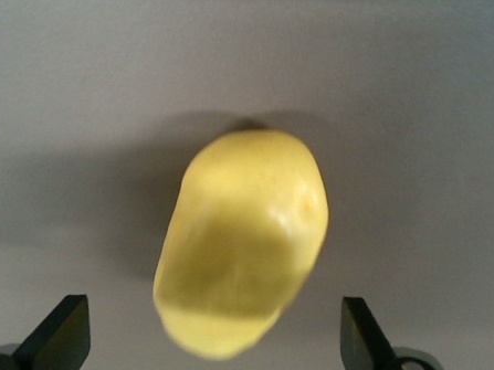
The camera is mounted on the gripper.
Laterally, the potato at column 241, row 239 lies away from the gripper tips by 1.0 centimetres to the right.
